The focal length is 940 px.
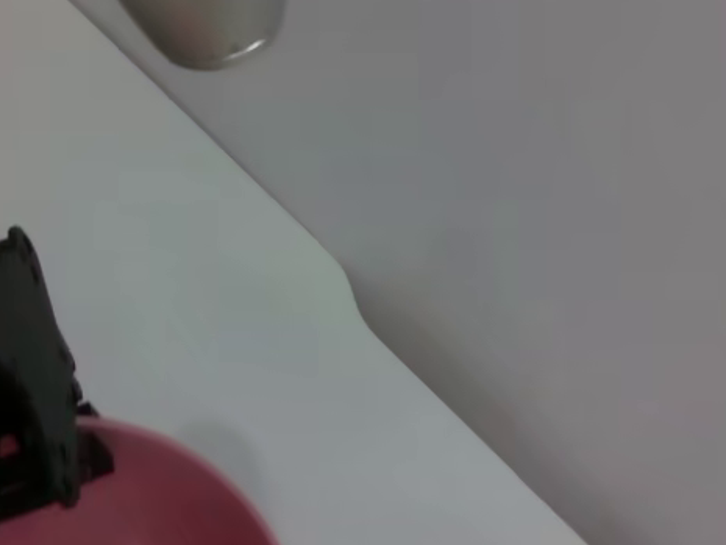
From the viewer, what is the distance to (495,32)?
453mm

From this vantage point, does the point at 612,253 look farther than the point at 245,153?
No

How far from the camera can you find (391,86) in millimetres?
506

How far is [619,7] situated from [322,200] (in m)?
0.218

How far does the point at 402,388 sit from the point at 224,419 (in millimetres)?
111

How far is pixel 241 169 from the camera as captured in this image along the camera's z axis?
606mm

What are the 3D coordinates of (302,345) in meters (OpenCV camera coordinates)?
(-0.033, 0.040, 0.512)

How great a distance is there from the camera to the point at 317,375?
501 mm

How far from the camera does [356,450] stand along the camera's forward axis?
474mm

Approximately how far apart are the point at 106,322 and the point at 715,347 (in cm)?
28.8

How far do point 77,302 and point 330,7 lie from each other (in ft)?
0.681

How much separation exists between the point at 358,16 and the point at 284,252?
0.473 feet

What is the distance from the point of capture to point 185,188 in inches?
22.40

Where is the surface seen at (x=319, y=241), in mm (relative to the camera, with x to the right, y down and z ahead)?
(-27, -19, 583)

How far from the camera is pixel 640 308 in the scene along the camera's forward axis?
45.1cm

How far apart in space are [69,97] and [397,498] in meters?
0.323

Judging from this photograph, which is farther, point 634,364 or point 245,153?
point 245,153

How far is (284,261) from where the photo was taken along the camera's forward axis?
55.7cm

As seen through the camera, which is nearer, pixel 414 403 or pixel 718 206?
pixel 718 206

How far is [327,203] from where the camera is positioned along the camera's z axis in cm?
56.7

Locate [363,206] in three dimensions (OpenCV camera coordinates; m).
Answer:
(0.000, -0.038, 0.548)
